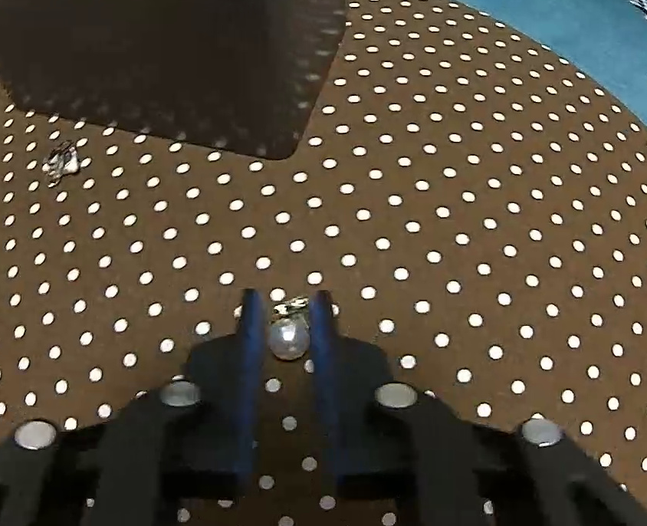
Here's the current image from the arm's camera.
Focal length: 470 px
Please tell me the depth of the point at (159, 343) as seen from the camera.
5 inches
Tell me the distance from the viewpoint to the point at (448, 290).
5 inches
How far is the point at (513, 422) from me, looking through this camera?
5 inches
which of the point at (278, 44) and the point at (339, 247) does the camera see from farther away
The point at (339, 247)
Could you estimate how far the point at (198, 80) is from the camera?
5 inches
